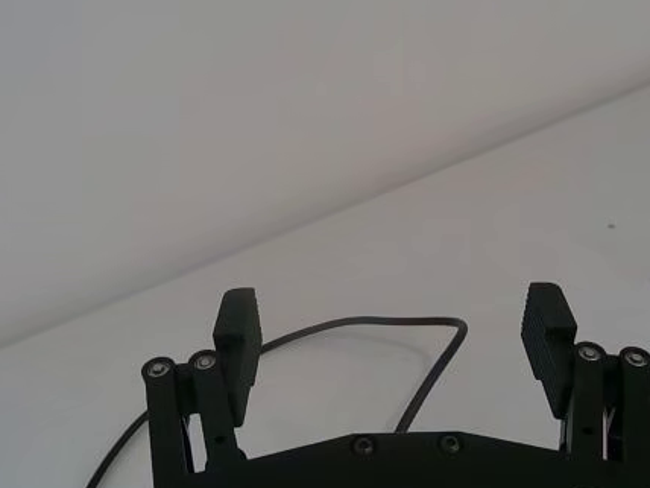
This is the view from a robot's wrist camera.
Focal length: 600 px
Compute the norm of the vector from the surface at x=102, y=23 to the surface at x=398, y=82.

24.4 cm

Checking: how far is the surface at x=398, y=82 from my camera right now?

53.8 cm

Tell me the distance from the viewpoint to the surface at x=155, y=316.

49.3 cm

